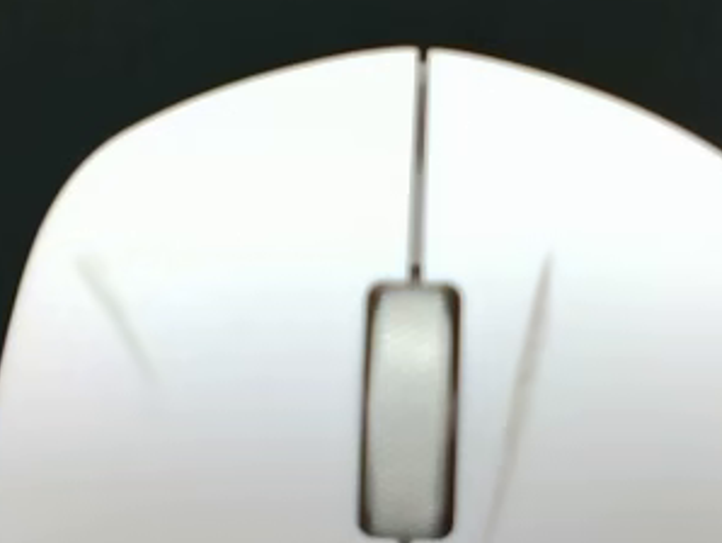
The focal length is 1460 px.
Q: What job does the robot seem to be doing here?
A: It may be approaching or inspecting a computer mouse, though the photo alone doesn't make the task certain.
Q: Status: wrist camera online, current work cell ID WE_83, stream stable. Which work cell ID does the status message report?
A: The status message reports work cell ID WE_83.
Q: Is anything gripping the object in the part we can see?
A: No, nothing can be seen gripping it in this view.
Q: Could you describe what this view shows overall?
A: A white computer mouse fills most of the view, with a pale grey scroll wheel set in a dark slot and a thin seam running from it to the front edge. There is a faint streak on each side of the mouse. The background behind it is very dark and plain.
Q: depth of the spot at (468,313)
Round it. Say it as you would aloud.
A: Nine centimetres.
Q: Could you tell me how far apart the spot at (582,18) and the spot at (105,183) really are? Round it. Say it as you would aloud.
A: Five centimetres.
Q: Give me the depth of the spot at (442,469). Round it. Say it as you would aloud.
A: Nine centimetres.
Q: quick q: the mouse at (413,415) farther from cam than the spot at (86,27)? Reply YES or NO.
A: NO.
